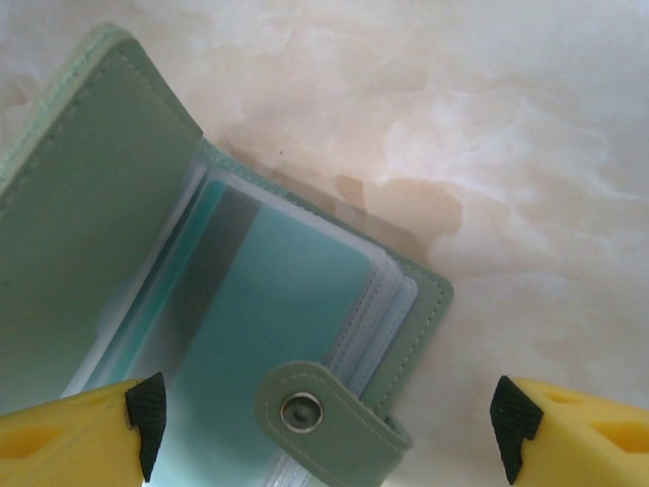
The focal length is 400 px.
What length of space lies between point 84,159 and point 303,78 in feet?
0.250

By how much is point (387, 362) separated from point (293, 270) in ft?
0.124

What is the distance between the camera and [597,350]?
0.108 meters

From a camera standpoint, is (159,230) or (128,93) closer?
(128,93)

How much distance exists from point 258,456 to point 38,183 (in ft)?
0.285

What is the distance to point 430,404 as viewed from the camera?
11.3 centimetres

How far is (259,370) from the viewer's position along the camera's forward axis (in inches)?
4.41

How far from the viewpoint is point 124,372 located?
119mm

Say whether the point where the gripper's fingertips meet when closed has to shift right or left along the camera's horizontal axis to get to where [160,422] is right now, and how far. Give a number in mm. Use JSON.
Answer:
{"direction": "left", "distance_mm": 41}

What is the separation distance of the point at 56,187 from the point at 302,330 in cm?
6.7

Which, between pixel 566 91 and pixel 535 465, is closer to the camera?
pixel 535 465

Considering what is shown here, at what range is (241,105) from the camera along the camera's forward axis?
133 mm

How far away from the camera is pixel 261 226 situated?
0.377 feet

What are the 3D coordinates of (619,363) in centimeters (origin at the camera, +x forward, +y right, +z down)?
(10.6, 7.9, 3.1)

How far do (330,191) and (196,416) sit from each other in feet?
0.254

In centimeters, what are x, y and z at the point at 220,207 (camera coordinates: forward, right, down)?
(11.7, -3.1, -1.2)

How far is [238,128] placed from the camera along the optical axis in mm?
133

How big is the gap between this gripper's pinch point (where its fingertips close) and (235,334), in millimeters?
35

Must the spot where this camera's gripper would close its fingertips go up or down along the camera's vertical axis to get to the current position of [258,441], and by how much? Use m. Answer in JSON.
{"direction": "down", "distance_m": 0.019}

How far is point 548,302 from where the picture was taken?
0.364 ft

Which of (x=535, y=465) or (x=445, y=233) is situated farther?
(x=445, y=233)

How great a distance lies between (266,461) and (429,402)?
0.049 meters

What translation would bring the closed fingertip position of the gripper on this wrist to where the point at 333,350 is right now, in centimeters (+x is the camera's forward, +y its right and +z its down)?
(1.7, 0.2, -0.7)

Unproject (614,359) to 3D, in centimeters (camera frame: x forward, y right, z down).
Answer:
(10.7, 7.8, 3.0)

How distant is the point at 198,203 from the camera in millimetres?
119
